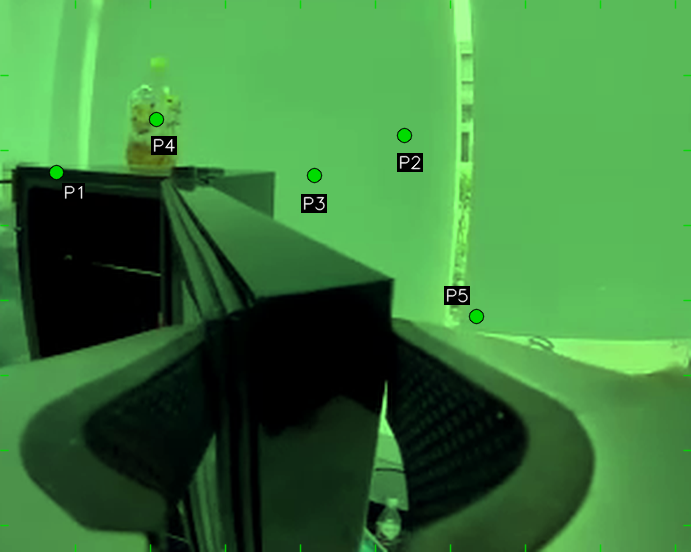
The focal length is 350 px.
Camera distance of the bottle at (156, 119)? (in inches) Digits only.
19.4
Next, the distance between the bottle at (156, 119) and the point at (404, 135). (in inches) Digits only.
26.7
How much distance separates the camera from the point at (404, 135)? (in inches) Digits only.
36.8
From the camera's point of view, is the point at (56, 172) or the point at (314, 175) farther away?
point at (314, 175)
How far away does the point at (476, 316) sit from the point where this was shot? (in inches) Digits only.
40.5
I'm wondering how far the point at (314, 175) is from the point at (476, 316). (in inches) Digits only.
25.4
